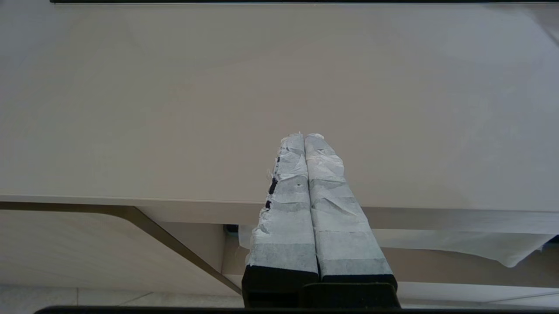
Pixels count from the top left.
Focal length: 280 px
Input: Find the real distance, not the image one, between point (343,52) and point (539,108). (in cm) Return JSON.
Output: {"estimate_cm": 20.4}
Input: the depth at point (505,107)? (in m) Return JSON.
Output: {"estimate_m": 0.282}
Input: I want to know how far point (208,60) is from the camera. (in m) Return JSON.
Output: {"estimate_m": 0.322}
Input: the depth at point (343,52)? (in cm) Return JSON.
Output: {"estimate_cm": 32.6}
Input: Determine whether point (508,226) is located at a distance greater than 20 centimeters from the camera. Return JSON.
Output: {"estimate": true}
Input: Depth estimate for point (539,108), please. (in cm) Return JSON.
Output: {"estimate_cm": 28.1}
